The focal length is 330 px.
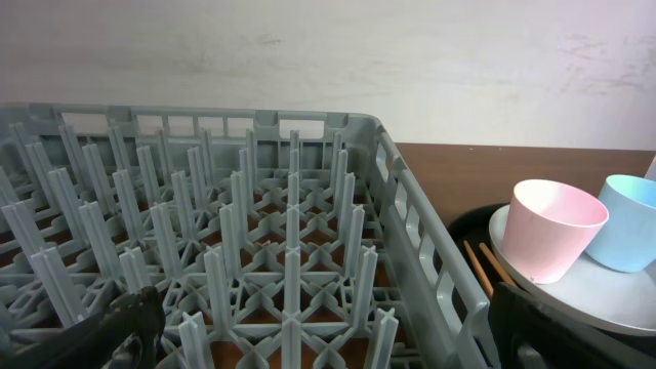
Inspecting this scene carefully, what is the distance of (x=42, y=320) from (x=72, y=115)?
0.302m

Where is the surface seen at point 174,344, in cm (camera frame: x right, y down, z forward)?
(-11.8, 12.2, 25.2)

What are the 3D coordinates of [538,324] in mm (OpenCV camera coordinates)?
(47, 31, 74)

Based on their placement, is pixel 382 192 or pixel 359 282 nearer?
pixel 359 282

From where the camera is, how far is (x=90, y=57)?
0.520m

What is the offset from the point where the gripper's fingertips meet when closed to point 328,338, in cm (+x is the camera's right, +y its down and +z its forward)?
(0.1, 8.9, 17.0)

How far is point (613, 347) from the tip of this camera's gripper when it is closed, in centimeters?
6.4

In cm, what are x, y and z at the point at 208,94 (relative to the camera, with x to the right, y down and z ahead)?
(-20.5, -15.4, 56.6)

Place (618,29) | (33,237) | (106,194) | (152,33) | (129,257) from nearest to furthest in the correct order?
(129,257) < (33,237) < (106,194) < (152,33) < (618,29)

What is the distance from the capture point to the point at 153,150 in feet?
1.437

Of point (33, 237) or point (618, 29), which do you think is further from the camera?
point (618, 29)

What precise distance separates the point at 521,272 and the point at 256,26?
49.1cm

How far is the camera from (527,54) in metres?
0.574

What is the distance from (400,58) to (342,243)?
359mm

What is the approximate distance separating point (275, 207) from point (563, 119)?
59.1 cm

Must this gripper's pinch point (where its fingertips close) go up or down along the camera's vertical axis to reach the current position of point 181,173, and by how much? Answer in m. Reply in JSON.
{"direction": "up", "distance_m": 0.044}

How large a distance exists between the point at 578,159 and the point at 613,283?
0.366 m

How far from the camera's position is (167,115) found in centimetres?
42.7

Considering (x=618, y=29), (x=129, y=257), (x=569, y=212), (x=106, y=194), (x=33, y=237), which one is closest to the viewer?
(x=129, y=257)

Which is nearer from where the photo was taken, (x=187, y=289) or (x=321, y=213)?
(x=187, y=289)

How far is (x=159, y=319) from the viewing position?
94 millimetres

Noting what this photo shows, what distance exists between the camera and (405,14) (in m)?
0.527

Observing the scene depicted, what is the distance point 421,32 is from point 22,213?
555mm

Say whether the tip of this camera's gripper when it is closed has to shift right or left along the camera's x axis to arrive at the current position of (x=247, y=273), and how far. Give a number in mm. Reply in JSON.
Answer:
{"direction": "left", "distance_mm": 73}

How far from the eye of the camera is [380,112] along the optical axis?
606mm

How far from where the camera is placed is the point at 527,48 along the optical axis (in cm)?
56.8

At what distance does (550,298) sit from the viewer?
12.34 inches
